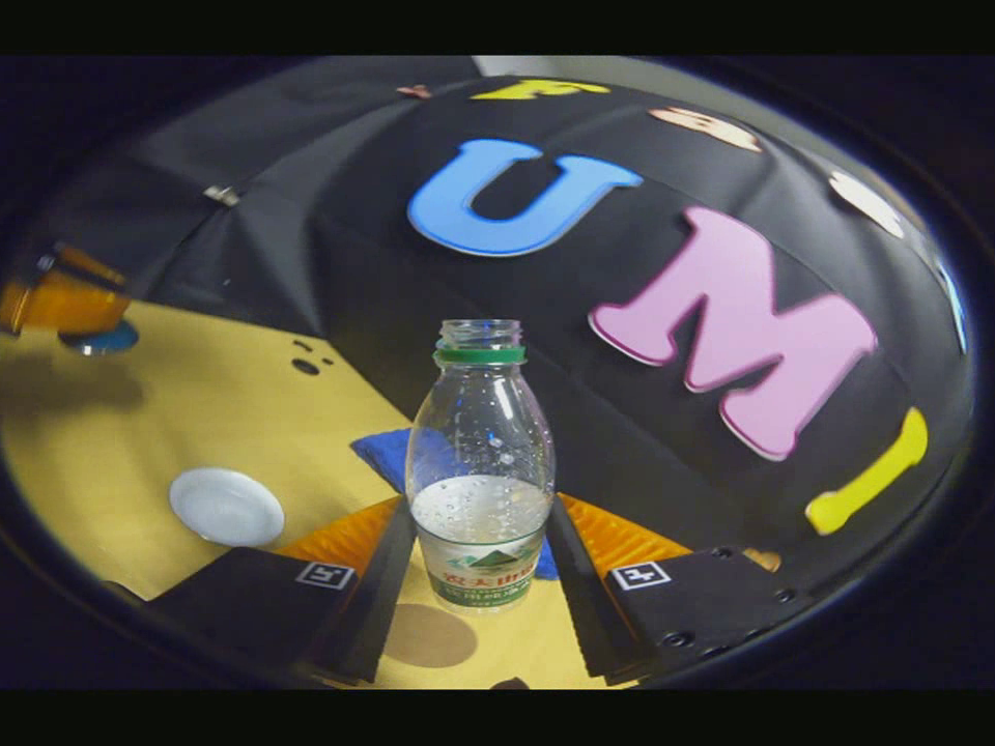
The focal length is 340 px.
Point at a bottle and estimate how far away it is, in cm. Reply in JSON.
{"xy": [482, 443], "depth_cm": 11.7}
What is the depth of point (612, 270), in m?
0.440
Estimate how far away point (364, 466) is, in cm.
37.5
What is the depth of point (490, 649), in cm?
22.3
